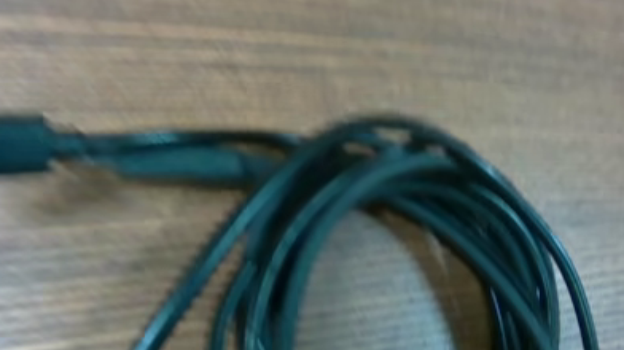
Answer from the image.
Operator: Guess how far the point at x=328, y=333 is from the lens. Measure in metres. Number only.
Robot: 0.123
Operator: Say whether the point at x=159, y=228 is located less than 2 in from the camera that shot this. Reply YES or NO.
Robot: NO
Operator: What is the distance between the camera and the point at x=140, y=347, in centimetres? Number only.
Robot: 10.7
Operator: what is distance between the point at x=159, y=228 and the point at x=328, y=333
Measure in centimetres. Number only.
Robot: 4.7
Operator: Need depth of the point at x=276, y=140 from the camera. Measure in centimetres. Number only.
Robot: 13.1
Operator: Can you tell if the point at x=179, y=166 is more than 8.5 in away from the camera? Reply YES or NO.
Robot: NO
